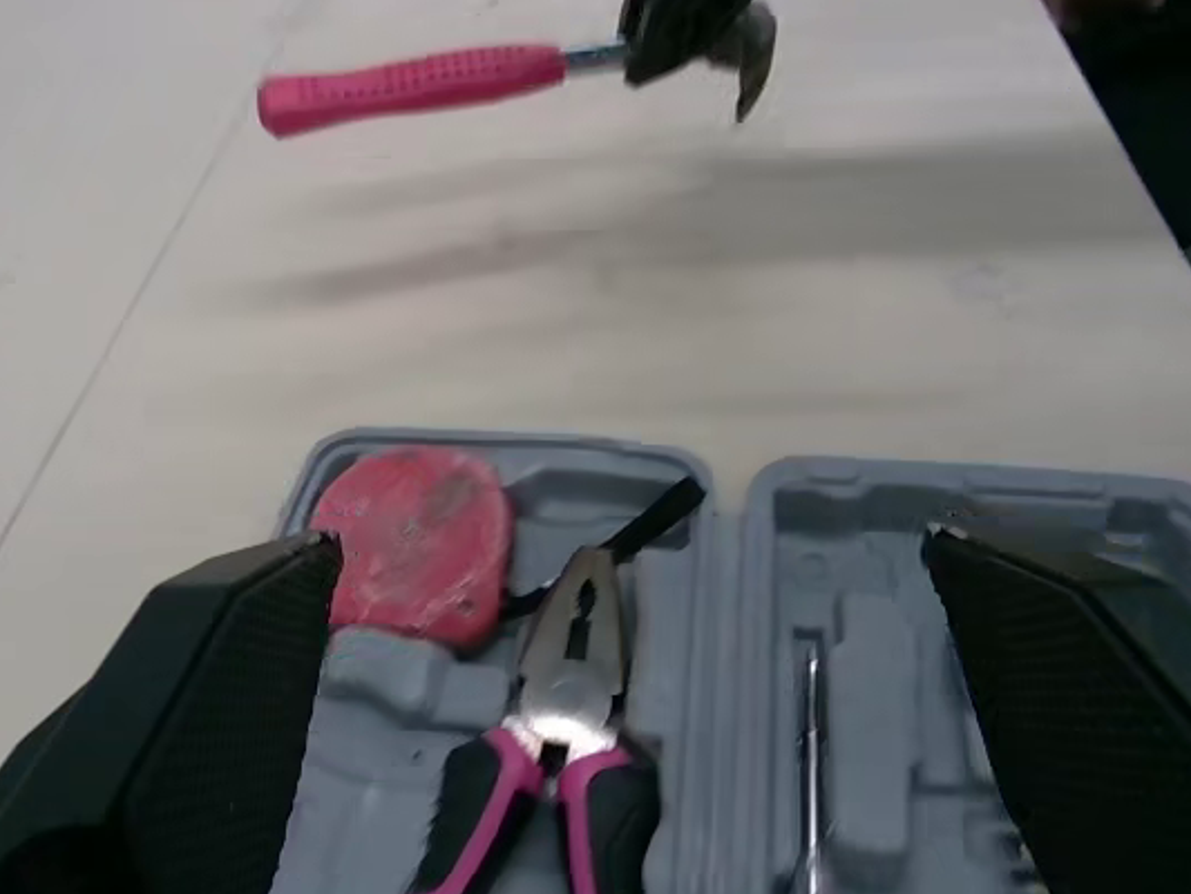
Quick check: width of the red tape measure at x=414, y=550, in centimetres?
5.7 centimetres.

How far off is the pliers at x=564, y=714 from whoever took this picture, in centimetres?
20.3 centimetres.

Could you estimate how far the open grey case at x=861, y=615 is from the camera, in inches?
8.4 inches.

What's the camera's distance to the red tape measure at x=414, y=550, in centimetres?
23.2 centimetres.

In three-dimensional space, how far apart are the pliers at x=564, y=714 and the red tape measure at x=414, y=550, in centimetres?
6.1 centimetres.

